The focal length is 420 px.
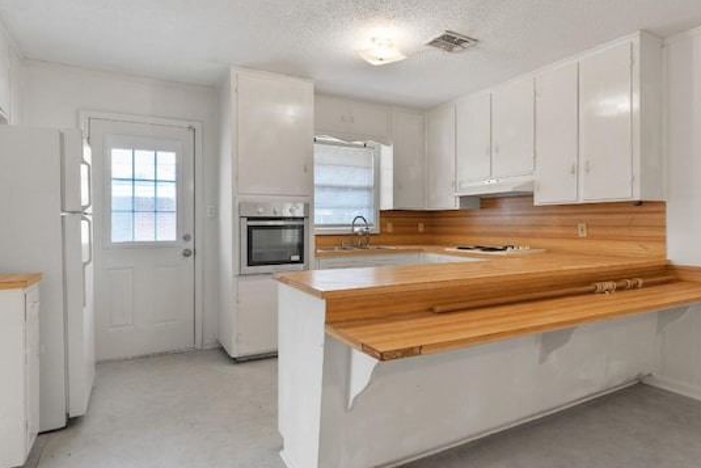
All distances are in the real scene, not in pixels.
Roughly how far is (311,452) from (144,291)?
266 centimetres

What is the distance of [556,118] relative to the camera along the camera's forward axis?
135 inches

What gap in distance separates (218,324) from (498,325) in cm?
315

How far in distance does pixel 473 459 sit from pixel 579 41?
9.30 ft

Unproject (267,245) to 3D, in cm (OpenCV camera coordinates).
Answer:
(-73, 10, 377)

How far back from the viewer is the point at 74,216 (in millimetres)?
2468

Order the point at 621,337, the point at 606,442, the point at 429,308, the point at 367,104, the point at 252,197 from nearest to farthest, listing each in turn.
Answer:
the point at 429,308
the point at 606,442
the point at 621,337
the point at 252,197
the point at 367,104

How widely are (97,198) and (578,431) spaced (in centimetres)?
394

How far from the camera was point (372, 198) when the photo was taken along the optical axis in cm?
484

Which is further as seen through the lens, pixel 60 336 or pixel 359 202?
pixel 359 202

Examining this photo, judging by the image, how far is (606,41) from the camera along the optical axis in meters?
2.99

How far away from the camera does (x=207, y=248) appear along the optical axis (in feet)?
13.4

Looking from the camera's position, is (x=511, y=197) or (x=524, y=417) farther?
(x=511, y=197)

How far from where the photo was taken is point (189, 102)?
4.01 metres

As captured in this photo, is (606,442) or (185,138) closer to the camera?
(606,442)

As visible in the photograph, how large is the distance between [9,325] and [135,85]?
2.56 metres

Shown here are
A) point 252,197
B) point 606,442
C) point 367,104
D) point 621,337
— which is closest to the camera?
point 606,442

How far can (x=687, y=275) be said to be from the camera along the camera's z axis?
2.88m

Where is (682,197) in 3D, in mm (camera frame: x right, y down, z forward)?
(2284, -253, 2907)

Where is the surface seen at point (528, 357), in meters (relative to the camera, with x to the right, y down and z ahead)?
(1.00, 0.69, 2.37)

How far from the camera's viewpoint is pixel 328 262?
402 cm

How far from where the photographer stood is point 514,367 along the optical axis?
233 cm

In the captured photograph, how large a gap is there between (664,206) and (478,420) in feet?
6.89
